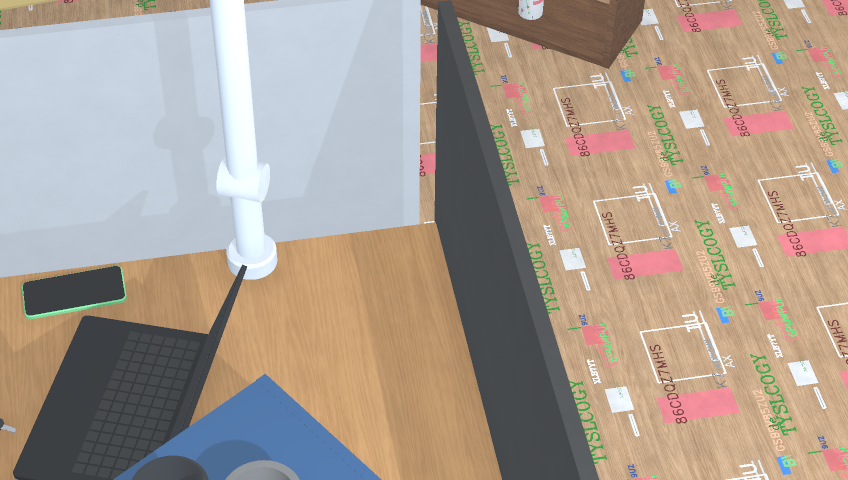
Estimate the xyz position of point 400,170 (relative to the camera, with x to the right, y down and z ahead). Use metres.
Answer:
(-0.043, -0.126, 2.838)

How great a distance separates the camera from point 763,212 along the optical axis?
11.547 feet

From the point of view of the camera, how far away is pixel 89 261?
112.74 inches

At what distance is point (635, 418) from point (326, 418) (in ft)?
3.30

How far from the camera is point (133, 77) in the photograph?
8.434ft

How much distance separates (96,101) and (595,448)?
1188mm

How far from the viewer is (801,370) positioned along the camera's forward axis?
10.542 ft

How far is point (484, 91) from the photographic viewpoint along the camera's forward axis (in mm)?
3791

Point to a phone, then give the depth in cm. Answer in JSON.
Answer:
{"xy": [73, 292], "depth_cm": 245.4}

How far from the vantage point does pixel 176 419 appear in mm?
2283

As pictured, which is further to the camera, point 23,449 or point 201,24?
point 201,24

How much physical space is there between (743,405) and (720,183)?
24.87 inches

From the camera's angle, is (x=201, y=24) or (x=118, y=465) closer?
(x=118, y=465)

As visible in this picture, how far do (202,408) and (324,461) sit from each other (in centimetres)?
47.5

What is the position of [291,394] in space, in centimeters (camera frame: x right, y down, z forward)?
(-19.7, 23.0, 233.1)

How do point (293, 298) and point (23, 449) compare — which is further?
point (293, 298)

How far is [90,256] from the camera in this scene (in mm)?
2855

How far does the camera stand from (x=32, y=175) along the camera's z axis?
2686 millimetres
